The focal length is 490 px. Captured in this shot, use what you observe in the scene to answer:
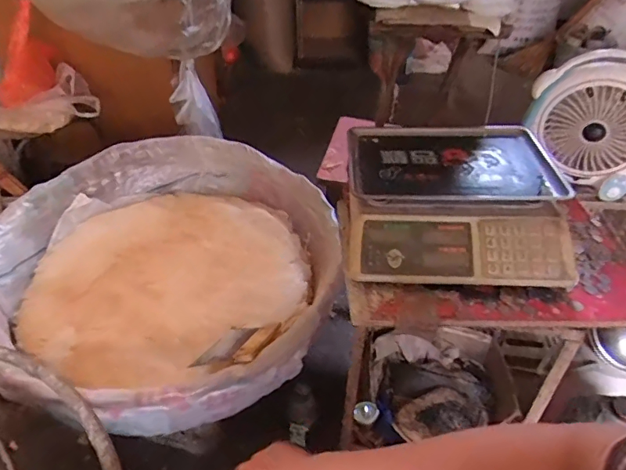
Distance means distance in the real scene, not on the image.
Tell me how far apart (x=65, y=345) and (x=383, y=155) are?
0.696 meters

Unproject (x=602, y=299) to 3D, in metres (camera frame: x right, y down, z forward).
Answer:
(0.420, 0.094, 0.723)

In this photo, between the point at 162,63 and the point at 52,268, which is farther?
the point at 162,63

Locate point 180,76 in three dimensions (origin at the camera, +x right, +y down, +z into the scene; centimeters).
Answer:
(-45.7, -54.4, 165.6)

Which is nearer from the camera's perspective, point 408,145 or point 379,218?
point 379,218

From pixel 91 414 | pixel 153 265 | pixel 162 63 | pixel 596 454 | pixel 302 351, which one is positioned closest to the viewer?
pixel 596 454

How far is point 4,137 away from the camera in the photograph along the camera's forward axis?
141.6 centimetres

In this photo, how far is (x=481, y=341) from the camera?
1149mm

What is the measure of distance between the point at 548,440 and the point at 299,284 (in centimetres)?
70.7

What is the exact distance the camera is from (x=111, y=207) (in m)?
1.281

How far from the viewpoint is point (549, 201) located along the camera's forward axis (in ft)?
2.434

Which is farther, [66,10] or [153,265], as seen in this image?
[66,10]

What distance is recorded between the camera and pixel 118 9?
1493 millimetres

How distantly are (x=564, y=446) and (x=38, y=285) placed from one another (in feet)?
3.371

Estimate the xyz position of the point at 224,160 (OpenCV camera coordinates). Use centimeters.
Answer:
(-23.8, -19.9, 130.0)

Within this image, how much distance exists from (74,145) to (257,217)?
960 millimetres

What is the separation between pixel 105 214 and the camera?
120.4 centimetres

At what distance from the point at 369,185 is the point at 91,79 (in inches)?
47.79

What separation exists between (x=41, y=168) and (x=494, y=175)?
162.0 centimetres

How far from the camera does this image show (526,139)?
2.924 feet

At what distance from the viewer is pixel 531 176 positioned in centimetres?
79.2

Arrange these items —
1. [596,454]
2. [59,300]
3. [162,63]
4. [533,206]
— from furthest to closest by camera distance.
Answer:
[162,63]
[59,300]
[533,206]
[596,454]

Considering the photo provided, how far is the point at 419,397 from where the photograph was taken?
1.089 meters
